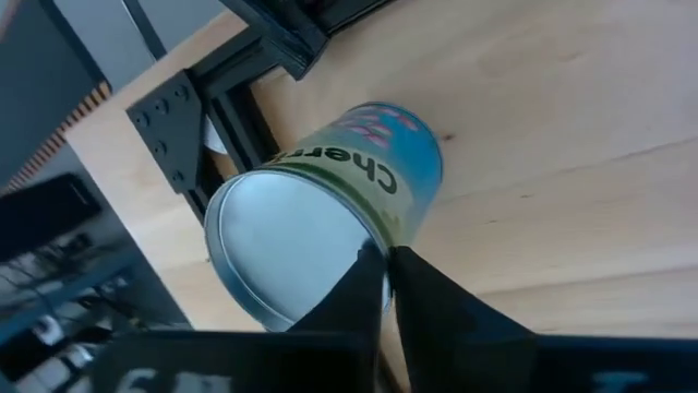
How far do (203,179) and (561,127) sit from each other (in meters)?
0.20

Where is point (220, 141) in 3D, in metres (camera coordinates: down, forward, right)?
(-0.034, 0.203, -0.076)

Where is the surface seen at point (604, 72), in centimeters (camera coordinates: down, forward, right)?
(-5.0, 13.6, 9.9)

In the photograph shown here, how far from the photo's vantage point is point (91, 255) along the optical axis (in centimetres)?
194.4

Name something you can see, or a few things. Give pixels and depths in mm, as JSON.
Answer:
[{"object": "can", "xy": [328, 219], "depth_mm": 112}]

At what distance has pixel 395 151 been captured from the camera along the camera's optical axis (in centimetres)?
13.6

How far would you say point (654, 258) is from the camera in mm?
158

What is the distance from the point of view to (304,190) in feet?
0.36

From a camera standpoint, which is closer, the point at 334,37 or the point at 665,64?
the point at 665,64

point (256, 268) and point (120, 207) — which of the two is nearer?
point (256, 268)

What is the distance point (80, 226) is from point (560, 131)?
7.321 feet

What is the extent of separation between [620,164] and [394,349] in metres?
0.17

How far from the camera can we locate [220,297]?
286 mm

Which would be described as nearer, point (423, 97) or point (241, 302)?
point (241, 302)

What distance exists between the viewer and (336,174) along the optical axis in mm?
108

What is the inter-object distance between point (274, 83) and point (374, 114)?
6.6 cm

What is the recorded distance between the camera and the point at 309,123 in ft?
0.63

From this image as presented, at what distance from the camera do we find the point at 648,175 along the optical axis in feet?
0.48
